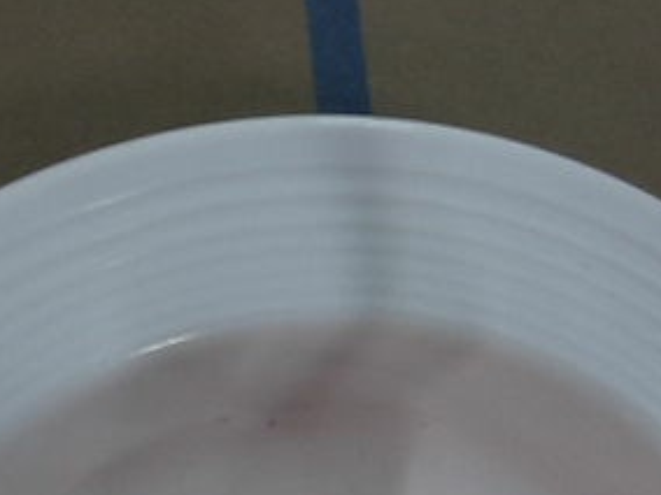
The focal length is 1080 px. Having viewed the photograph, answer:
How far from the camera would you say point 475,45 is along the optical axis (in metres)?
0.202

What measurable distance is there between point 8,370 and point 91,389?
0.013 metres

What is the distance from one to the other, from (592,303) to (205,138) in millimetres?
65

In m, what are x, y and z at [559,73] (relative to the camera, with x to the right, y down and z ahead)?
(0.043, -0.033, 0.205)

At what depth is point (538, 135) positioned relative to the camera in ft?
0.668

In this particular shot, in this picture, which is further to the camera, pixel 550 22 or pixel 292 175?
pixel 550 22

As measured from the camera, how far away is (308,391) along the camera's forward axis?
0.170 metres

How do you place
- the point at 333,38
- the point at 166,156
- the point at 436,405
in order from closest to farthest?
the point at 166,156 < the point at 436,405 < the point at 333,38

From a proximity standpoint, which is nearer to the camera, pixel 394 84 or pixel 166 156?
pixel 166 156

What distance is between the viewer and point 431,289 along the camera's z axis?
166mm

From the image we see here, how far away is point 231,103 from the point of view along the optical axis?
0.632 ft

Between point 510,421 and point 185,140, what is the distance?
0.070 meters

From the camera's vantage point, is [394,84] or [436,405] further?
[394,84]

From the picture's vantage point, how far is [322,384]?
170 millimetres

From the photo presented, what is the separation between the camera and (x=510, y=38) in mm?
204

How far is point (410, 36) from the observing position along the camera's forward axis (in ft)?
0.656

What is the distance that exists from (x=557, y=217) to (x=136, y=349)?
6.7cm

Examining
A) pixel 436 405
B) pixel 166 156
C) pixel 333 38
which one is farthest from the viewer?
pixel 333 38

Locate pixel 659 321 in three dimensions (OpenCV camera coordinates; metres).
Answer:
(0.051, 0.011, 0.171)

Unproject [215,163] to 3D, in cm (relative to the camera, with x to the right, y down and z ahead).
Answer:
(-1.7, -1.2, 15.6)

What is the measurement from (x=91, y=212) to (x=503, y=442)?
0.253 feet

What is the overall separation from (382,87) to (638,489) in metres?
0.082

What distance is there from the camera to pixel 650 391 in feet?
0.568
